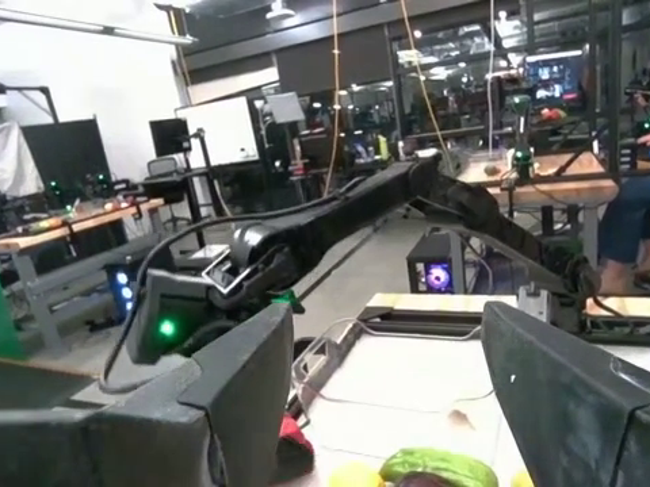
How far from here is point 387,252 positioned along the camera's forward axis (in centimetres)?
418.9

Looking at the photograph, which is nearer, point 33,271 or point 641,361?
point 641,361

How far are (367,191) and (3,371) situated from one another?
3573mm

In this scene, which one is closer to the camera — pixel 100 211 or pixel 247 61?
pixel 100 211

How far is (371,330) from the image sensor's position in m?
0.855

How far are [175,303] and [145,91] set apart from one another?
543.4cm

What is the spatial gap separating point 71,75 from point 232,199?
6.673ft

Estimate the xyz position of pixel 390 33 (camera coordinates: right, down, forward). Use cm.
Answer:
(69.2, -220.4, 456.1)

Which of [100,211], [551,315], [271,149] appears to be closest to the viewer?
[551,315]

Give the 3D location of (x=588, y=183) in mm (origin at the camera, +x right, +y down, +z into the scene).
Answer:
(1120, -256, 1799)

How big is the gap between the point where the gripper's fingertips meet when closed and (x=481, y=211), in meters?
0.450

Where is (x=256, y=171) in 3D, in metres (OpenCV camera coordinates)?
(-0.789, -0.844, 5.173)

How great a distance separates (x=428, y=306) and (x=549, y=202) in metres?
1.218

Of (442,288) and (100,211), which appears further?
(100,211)

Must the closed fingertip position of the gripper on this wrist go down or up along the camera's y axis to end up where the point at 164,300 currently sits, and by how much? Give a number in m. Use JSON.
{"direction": "down", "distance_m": 0.029}

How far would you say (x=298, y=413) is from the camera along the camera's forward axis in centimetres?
64.5

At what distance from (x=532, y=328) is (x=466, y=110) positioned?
15.743 ft

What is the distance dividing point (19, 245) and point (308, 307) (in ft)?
6.395

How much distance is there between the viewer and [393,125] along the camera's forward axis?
4748 mm

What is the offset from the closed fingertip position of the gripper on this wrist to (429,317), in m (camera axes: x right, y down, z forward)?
(0.193, 0.126, 0.748)

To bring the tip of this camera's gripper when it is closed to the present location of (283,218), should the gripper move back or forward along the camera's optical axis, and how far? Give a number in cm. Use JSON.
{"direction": "forward", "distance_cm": 32.9}

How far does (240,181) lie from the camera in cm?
529.7

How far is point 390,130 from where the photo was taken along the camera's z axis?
4.778 m

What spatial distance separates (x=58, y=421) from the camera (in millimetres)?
36

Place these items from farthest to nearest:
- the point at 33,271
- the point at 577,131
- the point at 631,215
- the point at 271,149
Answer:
the point at 271,149
the point at 33,271
the point at 577,131
the point at 631,215

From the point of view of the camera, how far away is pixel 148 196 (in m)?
4.089

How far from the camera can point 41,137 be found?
3.931 metres
